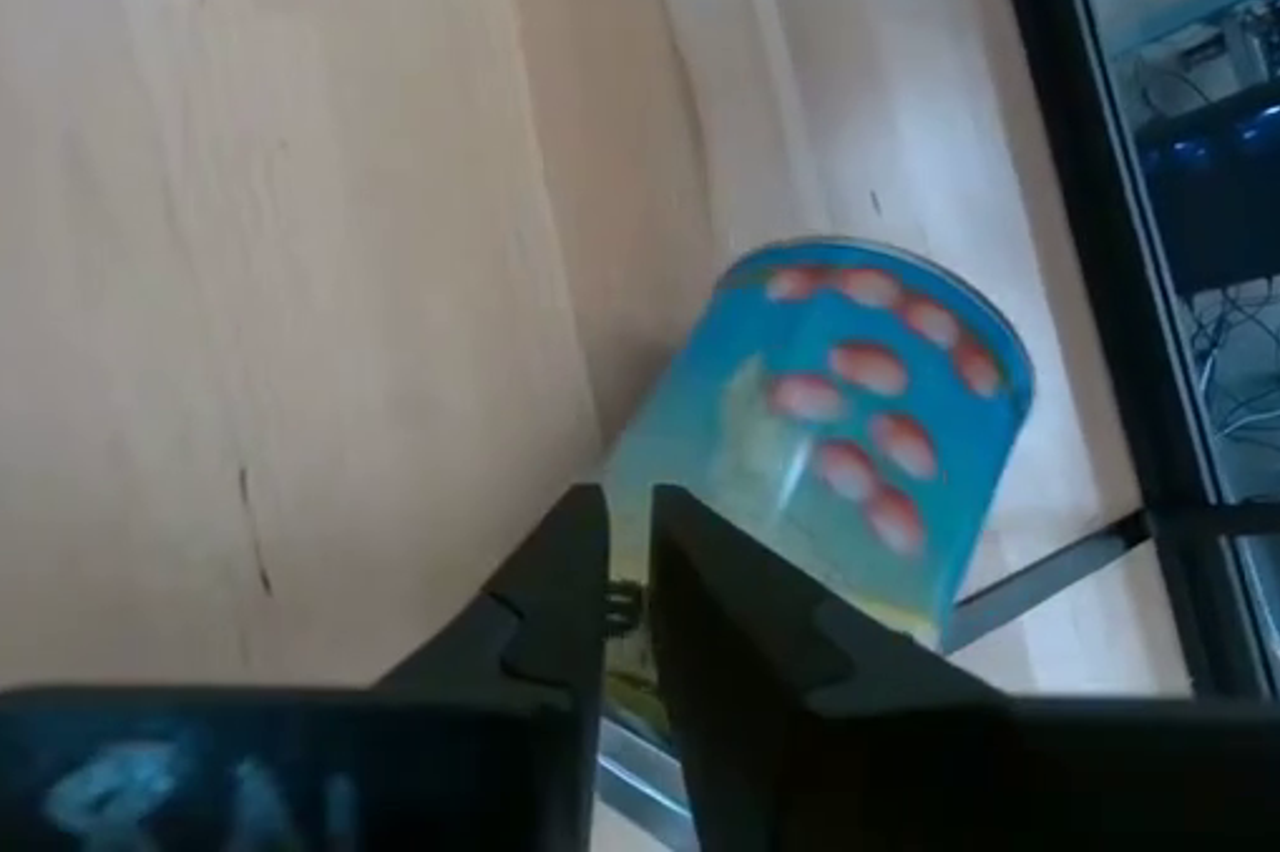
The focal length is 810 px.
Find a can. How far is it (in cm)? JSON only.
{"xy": [833, 413], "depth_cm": 12.3}
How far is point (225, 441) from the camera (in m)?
0.133
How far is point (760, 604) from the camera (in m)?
0.073
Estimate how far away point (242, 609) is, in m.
0.129
